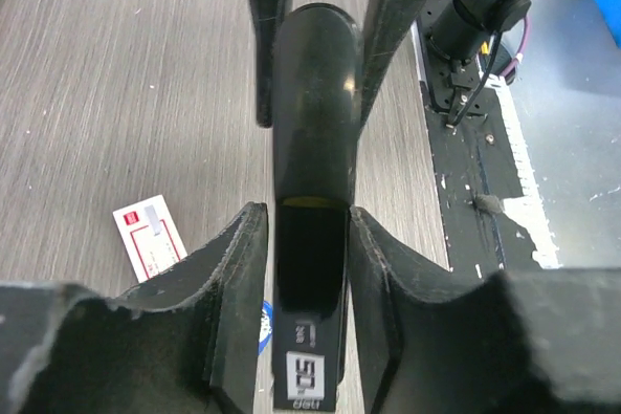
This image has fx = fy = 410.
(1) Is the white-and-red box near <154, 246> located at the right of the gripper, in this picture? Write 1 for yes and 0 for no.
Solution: 0
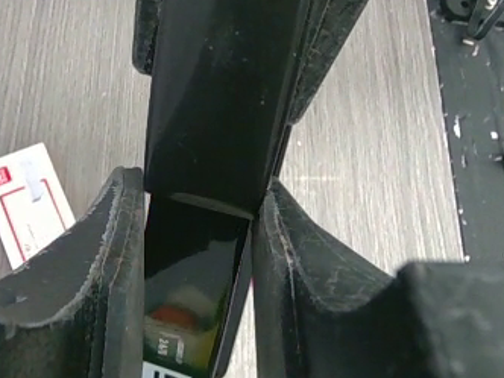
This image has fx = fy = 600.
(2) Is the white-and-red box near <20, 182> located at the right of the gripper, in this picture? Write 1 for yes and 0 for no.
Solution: 0
